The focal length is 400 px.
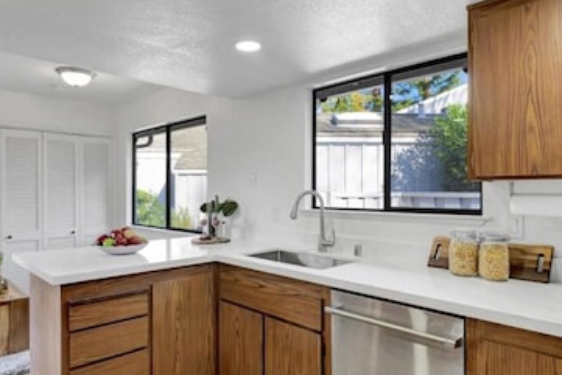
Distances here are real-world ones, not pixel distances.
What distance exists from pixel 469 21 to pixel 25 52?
2.40 m

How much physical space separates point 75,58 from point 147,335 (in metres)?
1.73

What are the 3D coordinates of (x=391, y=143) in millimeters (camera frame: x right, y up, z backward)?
(719, 282, -2634)

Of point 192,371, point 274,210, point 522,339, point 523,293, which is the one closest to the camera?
point 522,339

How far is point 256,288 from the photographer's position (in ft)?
7.74

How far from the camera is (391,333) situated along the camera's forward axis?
174 centimetres

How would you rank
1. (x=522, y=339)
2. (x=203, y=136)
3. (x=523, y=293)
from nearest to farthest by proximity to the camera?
(x=522, y=339) → (x=523, y=293) → (x=203, y=136)

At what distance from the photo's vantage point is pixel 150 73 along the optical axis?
9.24ft

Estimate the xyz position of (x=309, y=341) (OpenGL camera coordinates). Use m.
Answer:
(0.14, -0.80, -2.07)

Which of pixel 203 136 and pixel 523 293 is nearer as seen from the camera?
pixel 523 293

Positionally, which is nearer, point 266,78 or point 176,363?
point 176,363

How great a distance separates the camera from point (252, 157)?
3.47 metres

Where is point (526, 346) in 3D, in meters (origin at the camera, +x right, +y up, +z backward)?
(0.84, -0.55, -1.39)

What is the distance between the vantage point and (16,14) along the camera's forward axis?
184cm

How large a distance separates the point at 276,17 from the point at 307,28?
0.20 m

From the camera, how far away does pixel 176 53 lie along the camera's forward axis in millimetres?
2393

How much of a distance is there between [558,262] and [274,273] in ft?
4.47

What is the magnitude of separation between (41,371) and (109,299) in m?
0.61

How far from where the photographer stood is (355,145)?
2874mm

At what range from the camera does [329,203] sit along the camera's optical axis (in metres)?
2.98

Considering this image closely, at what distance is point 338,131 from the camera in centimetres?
298

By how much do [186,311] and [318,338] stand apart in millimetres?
891

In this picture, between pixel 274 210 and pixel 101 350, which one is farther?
pixel 274 210
